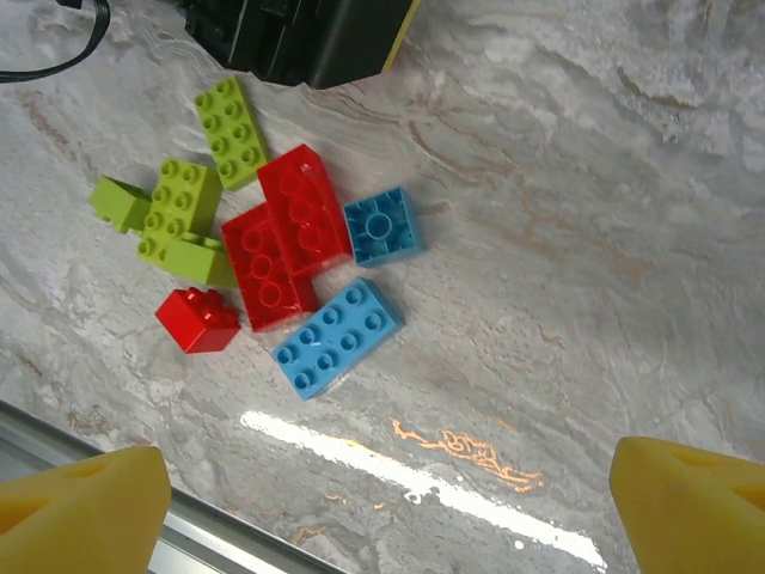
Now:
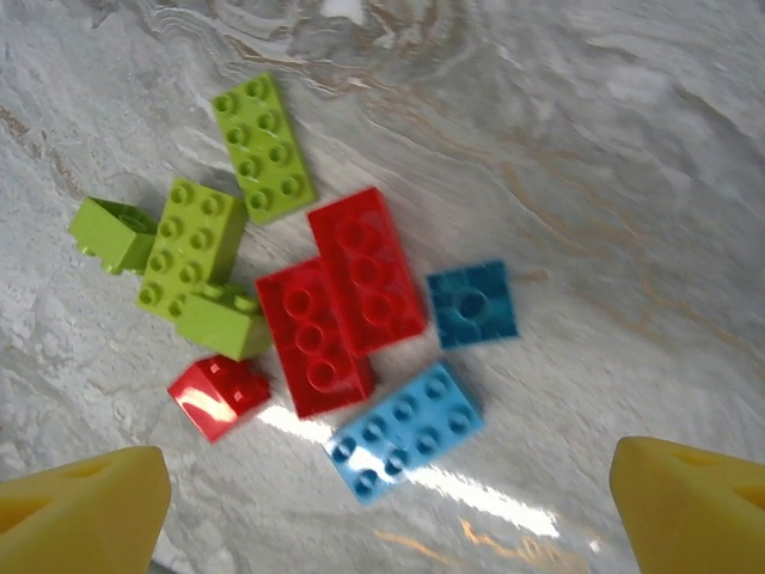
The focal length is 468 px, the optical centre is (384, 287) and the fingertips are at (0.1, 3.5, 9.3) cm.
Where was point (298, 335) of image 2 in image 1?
[252, 265]
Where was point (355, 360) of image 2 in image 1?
[293, 279]
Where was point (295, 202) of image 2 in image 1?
[253, 167]
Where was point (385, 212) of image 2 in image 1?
[315, 164]
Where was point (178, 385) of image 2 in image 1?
[163, 310]
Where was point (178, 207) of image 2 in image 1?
[167, 178]
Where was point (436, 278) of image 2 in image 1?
[352, 207]
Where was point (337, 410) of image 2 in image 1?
[282, 323]
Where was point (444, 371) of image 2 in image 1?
[362, 283]
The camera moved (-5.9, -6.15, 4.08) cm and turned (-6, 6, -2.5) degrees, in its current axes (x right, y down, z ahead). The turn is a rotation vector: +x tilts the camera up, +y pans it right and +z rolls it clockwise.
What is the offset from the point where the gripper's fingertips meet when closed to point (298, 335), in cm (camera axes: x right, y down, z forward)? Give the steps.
In image 1: (252, 265)
Lens distortion: small
Corrected for the turn = (252, 265) rotated by (6, -6, 2.5) degrees = (198, 207)
Shift in y = 207 - 335 = -128 px
Pixels from centre = 207 - 287 = -80 px
Depth = (focal length * move down - pixels from centre * move ahead) / shift = (468 * (-6.15) - (-80) * 4.08) / (-128) = (-2878.2 - (-326.4)) / (-128) = -2551.8 / (-128) = 19.9 cm
Right of the camera = (x - centre x) * depth / focal length = (298 - 384) * 19.9 / 468 = -3.7 cm
Down from the camera = (y - centre y) * depth / focal length = (335 - 287) * 19.9 / 468 = 2.0 cm
From the fingertips = (right, down, depth) - fingertips = (-3.7, 2.0, 19.9) - (0.1, 3.5, 9.3) = (-3.8, -1.5, 10.6) cm
Between the fingers? no
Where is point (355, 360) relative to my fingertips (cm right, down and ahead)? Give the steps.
In image 1: (293, 279)
Lens distortion: small
Corrected for the turn = (293, 279) rotated by (6, -6, 2.5) degrees = (241, 224)
Shift in y = 224 - 360 = -136 px
Pixels from centre = 224 - 287 = -63 px
Depth = (focal length * move down - pixels from centre * move ahead) / shift = (468 * (-6.15) - (-63) * 4.08) / (-136) = (-2878.2 - (-257.04)) / (-136) = -2621.16 / (-136) = 19.3 cm
Right of the camera = (x - centre x) * depth / focal length = (355 - 384) * 19.3 / 468 = -1.2 cm
Down from the camera = (y - centre y) * depth / focal length = (360 - 287) * 19.3 / 468 = 3.0 cm
From the fingertips = (right, down, depth) - fingertips = (-1.2, 3.0, 19.3) - (0.1, 3.5, 9.3) = (-1.3, -0.5, 10.0) cm
Between the fingers? no
